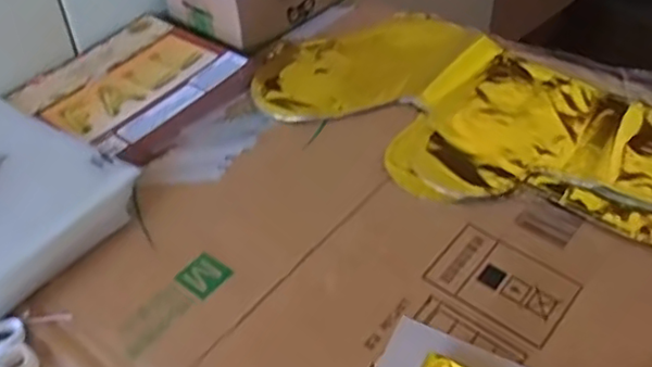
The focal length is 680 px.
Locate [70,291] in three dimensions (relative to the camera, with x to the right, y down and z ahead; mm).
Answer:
(-191, 81, 492)

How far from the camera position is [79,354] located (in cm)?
45.4

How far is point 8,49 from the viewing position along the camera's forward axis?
676 mm

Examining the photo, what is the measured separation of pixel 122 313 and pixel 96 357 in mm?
38

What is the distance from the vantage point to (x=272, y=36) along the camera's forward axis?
0.729 metres

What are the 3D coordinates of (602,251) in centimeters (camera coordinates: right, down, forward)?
(20.4, 5.0, 52.6)

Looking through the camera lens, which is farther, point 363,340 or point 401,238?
point 401,238

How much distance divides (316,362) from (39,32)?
46.2 centimetres

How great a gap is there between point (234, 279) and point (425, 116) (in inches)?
9.68

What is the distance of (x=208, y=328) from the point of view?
1.532ft

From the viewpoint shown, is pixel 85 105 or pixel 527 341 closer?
pixel 527 341

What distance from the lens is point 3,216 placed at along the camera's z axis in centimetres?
51.6

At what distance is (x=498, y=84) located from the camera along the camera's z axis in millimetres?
662

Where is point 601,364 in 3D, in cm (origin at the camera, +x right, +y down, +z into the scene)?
(17.7, 11.7, 45.9)

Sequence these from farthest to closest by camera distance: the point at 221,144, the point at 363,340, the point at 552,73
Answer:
the point at 552,73 → the point at 221,144 → the point at 363,340

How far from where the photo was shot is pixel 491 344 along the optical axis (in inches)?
18.33

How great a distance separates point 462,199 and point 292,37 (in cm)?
29.2

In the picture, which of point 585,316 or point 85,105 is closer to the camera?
point 585,316

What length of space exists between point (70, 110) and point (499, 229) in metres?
0.399

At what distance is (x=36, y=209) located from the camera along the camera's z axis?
52.0 centimetres

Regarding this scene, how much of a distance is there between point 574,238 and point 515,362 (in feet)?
0.405

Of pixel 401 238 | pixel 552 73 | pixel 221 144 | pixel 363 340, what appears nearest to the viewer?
pixel 363 340

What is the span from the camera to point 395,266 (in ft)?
1.672
